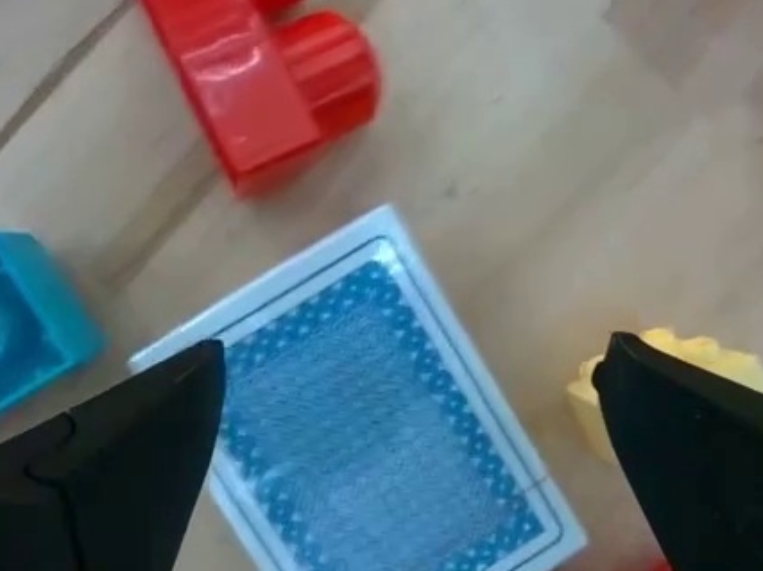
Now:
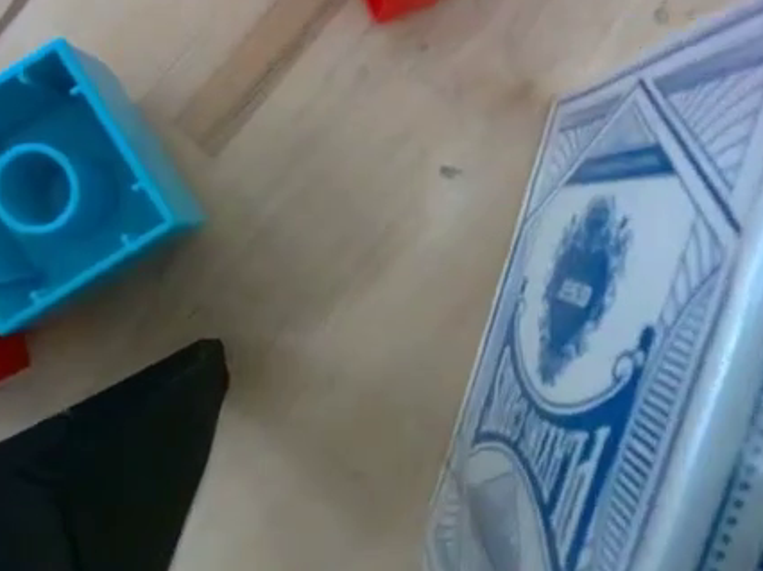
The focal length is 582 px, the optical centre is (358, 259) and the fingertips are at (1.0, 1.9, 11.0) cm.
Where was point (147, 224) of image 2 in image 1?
[54, 363]
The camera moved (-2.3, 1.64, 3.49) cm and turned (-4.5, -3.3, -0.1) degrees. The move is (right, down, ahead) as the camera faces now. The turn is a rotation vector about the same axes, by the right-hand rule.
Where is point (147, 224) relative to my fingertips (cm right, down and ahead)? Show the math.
In image 1: (54, 363)
Lens distortion: small
With the camera's turn undone = (54, 363) rotated by (4.5, 3.3, 0.1) degrees = (98, 314)
Parallax in y = 314 − 224 = 90 px
Pixels from centre = 314 − 259 = 55 px
Depth = (focal length × move down − pixels from centre × move ahead) / parallax = (582 × 1.64 − 55 × 3.49) / 90 = (954.48 − 191.95) / 90 = 762.53 / 90 = 8.5 cm
Right of the camera = (x − centre x) × depth / focal length = (147 − 358) × 8.5 / 582 = -3.1 cm
Down from the camera = (y − centre y) × depth / focal length = (224 − 259) × 8.5 / 582 = -0.5 cm
Offset = (right, down, depth) − fingertips = (-3.1, -0.5, 8.5) − (1.0, 1.9, 11.0) = (-4.1, -2.4, -2.5) cm
Is that point where the fingertips would close? no
